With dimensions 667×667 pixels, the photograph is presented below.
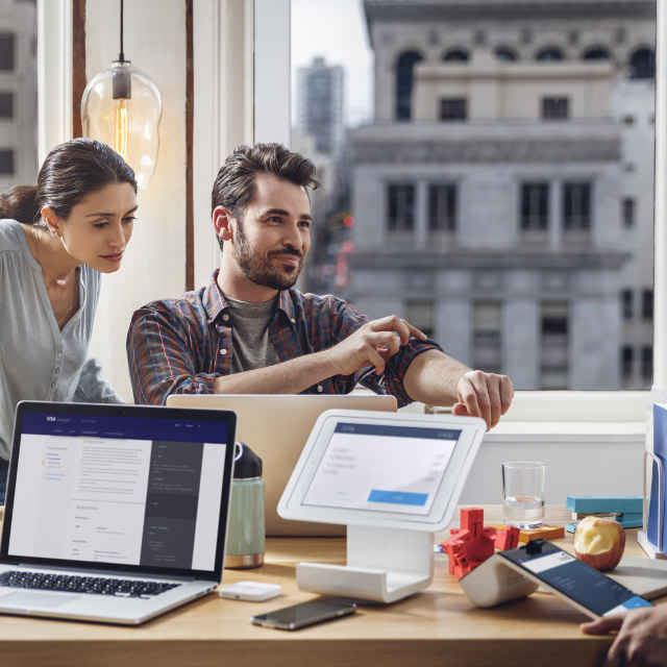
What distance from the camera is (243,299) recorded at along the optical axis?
87.0 inches

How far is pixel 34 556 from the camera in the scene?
1.26 m

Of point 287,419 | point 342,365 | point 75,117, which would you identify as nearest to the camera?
point 287,419

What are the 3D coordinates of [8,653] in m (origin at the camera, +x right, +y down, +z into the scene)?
(-0.36, 0.36, 1.02)

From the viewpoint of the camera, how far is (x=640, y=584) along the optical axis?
46.5 inches

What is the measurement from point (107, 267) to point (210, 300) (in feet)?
0.82

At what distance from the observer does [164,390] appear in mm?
1938

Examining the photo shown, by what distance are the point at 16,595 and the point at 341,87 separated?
3030 millimetres

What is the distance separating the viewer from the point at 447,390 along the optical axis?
1918mm

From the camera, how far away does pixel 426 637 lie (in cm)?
102

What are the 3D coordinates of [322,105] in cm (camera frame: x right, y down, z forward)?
(-4, -89, 359)

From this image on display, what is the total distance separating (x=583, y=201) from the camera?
8.42 m

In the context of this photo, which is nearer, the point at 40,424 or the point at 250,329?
the point at 40,424

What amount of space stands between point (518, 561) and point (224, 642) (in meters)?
0.37

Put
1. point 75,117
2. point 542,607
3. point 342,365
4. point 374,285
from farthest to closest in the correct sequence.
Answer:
1. point 374,285
2. point 75,117
3. point 342,365
4. point 542,607

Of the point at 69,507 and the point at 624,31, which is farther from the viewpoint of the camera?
the point at 624,31

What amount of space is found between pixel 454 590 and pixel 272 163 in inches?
51.2

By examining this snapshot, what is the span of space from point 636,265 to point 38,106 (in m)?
2.04

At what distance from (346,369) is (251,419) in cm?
50

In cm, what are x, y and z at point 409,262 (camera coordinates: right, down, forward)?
(74, -70, 897)

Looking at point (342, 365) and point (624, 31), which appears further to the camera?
point (624, 31)

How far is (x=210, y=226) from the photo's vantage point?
2.75 meters

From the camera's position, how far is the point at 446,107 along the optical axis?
667cm
